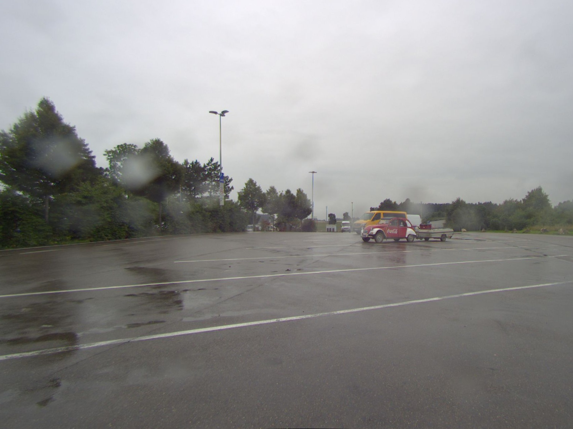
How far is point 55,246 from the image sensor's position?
56.3 feet

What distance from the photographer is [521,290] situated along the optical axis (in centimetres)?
714

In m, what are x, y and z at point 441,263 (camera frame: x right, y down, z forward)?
(4.90, 1.48, 10.84)

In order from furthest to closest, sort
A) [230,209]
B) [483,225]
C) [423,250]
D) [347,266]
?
[483,225] > [230,209] > [423,250] > [347,266]

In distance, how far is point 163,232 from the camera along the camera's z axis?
79.5ft

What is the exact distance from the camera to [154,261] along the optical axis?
10.9 metres

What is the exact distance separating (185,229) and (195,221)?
1355mm

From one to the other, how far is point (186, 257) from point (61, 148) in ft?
31.3

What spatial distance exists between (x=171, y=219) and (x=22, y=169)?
9635mm

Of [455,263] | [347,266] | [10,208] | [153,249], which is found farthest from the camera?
[10,208]

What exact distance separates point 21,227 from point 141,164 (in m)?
8.51

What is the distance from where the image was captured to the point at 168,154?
2467 centimetres

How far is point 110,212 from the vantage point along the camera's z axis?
65.7 feet

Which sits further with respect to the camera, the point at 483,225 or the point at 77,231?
the point at 483,225

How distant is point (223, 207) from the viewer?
3166cm

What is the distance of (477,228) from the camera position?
65.4 meters

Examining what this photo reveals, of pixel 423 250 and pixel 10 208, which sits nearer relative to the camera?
pixel 10 208

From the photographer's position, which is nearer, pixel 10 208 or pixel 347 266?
pixel 347 266

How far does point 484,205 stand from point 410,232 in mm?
60640

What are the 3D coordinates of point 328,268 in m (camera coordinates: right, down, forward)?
(1.16, 1.45, 9.71)

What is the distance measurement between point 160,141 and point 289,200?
25991 mm

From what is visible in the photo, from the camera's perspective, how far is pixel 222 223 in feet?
103

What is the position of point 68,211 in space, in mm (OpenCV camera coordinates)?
(-10632, -115, 18058)
